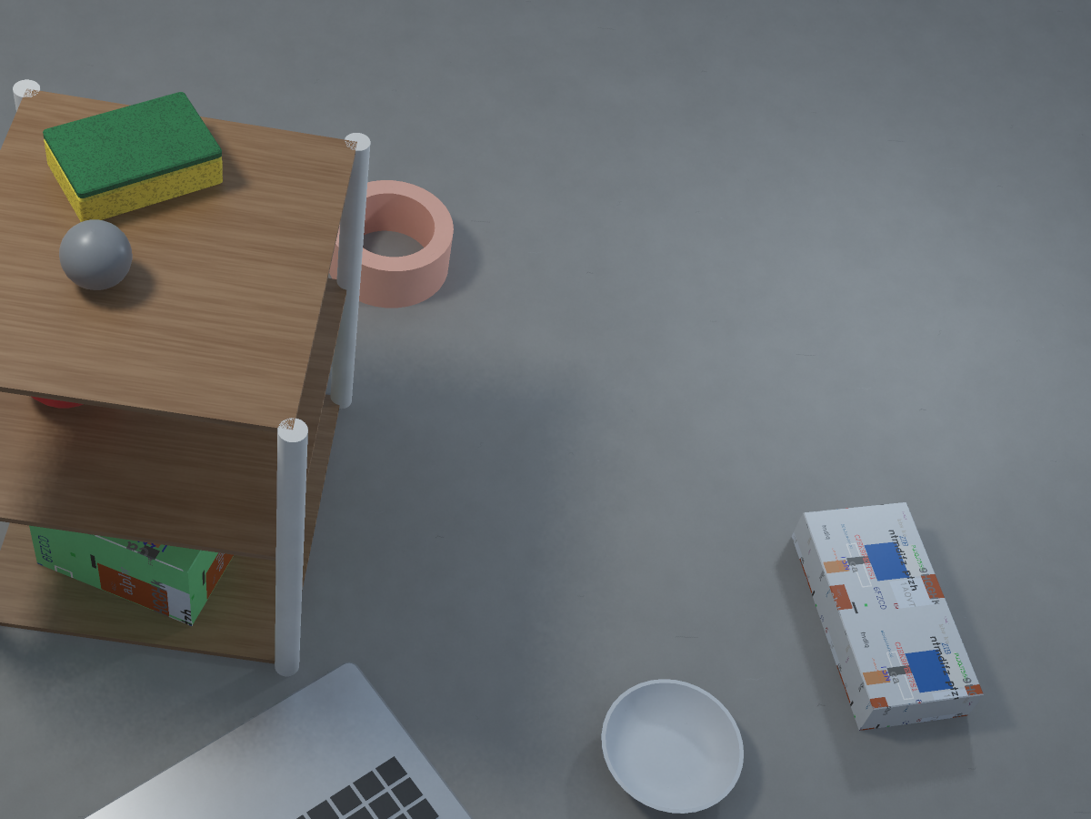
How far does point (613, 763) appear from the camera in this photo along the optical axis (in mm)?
1132

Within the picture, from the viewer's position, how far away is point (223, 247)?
1.008 m

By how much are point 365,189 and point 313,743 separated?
1.286ft

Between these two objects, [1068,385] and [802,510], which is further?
[1068,385]

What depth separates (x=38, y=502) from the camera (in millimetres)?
1042

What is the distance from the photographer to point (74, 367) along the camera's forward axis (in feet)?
3.067

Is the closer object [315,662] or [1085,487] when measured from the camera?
[315,662]

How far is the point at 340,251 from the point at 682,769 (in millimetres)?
454

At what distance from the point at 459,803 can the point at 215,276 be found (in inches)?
15.86

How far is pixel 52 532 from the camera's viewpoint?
1130 mm

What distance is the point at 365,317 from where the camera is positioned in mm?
1371

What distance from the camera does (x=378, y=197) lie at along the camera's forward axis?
4.587 ft

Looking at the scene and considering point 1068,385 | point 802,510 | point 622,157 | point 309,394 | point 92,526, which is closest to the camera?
point 92,526

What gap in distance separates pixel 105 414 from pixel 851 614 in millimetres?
573

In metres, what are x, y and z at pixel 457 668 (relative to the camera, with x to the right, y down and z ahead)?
(-0.065, 0.193, 1.178)

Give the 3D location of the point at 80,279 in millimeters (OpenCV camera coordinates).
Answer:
(-279, -78, 948)

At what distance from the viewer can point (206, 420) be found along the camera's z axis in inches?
36.58
